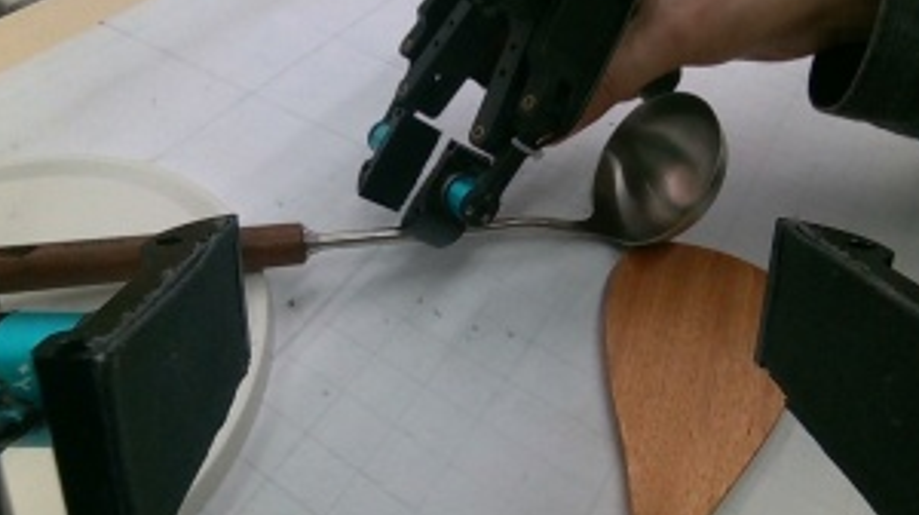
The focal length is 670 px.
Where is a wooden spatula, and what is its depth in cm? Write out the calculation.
Location: (696, 396)
Opposite edges: (619, 418), (775, 414)
Apparent size = √((775 - 619)² + (418 - 414)²) = 156 px
True size ≈ 5.6 cm
Depth = focal length × true size / apparent size = 670 × 5.6 / 156 = 24.1 cm
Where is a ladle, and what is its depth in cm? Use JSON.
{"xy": [660, 167], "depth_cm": 28.8}
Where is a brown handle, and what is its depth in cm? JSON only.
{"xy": [56, 265], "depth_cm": 24.3}
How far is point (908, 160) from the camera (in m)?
0.346
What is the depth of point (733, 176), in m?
0.333
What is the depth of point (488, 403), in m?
0.244
